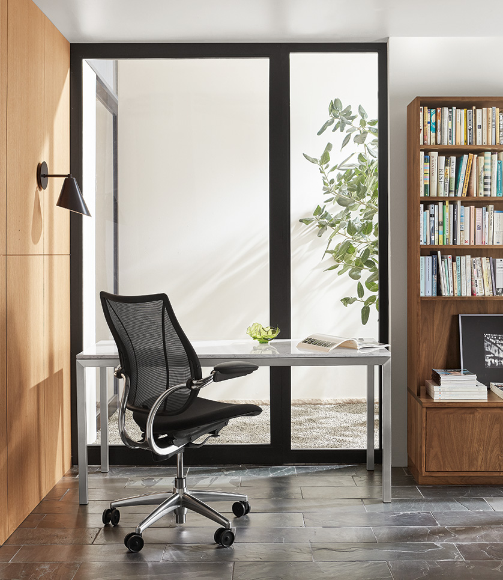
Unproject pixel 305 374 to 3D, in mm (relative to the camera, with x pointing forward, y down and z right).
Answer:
(3879, 555, 352)

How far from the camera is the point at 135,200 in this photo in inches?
151

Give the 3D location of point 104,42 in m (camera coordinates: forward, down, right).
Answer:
(3.81, -1.59, -0.95)

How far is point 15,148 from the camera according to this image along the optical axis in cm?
290

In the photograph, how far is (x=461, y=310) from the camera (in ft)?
12.2

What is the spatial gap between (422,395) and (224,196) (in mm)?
1752

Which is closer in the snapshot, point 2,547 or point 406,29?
point 2,547

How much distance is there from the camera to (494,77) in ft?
12.2

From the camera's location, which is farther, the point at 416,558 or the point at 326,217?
the point at 326,217

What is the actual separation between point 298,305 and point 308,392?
58 cm

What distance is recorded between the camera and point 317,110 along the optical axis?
3797mm

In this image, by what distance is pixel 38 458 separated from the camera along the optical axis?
3252 millimetres

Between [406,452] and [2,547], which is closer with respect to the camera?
[2,547]

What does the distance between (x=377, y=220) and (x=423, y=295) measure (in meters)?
0.61

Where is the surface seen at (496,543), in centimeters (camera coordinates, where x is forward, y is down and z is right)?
(276, 118, 114)

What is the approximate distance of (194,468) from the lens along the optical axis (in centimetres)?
380

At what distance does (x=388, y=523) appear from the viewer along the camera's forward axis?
297 centimetres

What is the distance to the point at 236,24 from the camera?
351cm

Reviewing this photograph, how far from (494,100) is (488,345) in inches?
58.3

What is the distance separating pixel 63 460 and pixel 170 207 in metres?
1.73

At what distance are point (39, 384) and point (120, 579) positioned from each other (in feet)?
4.01
